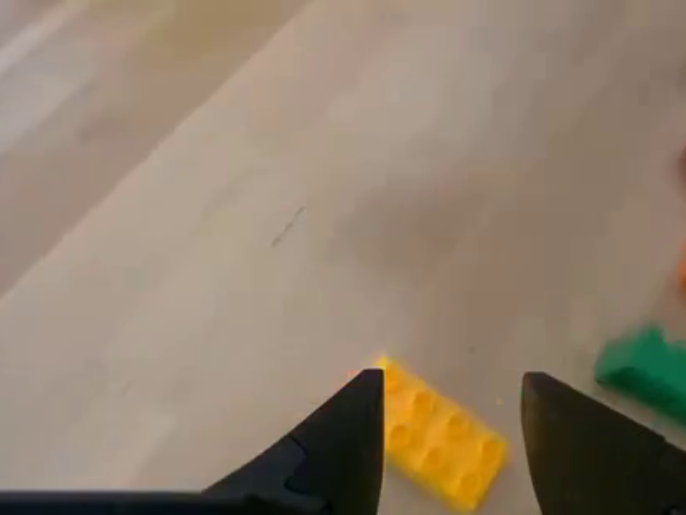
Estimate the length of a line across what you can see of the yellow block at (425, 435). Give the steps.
Real span ≈ 3.3 cm
Endpoints: (401, 469), (451, 401)
Span in the image = √((451 − 401)² + (469 − 401)²) = 84 px
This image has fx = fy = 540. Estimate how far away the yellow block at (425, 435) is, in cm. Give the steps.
Depth = focal length × real span / span in the image = 540 × 3.3 / 84 = 21.2 cm
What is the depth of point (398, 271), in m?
0.250
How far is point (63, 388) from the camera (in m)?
0.217
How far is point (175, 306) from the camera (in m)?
0.232
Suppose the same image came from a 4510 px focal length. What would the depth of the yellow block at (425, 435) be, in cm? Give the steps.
Depth = focal length × real span / span in the image = 4510 × 3.3 / 84 = 177.2 cm
